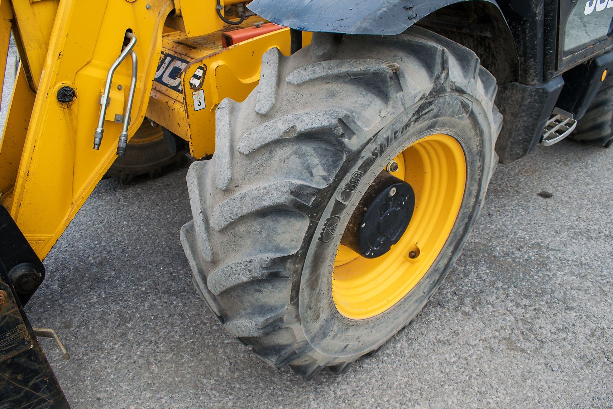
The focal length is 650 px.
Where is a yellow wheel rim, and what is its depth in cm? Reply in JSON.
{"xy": [418, 238], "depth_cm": 230.3}
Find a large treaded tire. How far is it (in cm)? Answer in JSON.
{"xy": [311, 176], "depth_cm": 159.5}
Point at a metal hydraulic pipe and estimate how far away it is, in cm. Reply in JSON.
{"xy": [107, 89], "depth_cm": 177.9}
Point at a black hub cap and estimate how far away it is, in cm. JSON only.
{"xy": [380, 216], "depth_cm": 201.6}
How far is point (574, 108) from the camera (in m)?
2.548
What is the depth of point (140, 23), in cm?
182.1
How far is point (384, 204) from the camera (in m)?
2.007
